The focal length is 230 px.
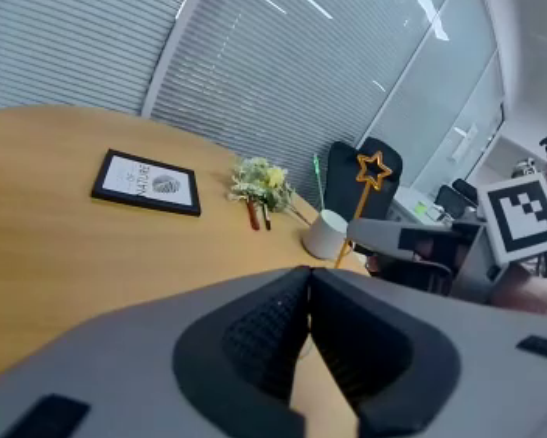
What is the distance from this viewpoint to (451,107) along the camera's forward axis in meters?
1.436

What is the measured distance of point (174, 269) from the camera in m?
0.365

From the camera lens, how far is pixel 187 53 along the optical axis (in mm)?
621

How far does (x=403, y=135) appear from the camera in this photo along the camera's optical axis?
139.3 cm

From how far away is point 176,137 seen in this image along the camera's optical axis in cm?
68.2

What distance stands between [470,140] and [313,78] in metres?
2.420

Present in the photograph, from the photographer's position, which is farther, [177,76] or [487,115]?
[487,115]

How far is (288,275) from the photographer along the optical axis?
0.355 feet

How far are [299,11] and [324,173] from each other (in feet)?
2.831

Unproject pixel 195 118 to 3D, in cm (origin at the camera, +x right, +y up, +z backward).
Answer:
(-29.9, 35.5, -79.6)

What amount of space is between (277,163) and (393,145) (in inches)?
35.08

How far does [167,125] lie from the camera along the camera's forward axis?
0.771 meters

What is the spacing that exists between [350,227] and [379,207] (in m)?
1.141

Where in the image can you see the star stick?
(370, 168)

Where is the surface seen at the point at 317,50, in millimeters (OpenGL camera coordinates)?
(166, 667, -762)

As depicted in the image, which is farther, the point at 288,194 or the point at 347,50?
the point at 347,50

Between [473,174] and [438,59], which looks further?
[473,174]

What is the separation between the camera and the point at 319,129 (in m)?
1.067
